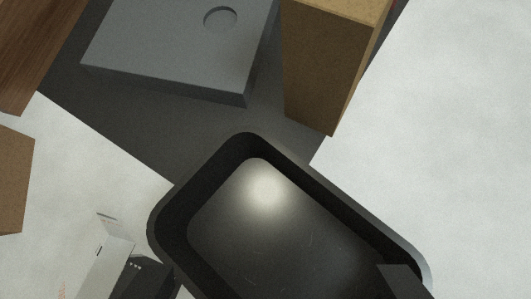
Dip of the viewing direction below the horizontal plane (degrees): 70
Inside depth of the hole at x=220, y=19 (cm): 0.4
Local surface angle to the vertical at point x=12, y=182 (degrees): 0
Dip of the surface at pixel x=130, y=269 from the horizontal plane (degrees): 0
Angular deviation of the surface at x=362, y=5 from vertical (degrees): 90
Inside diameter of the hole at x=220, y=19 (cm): 3.1
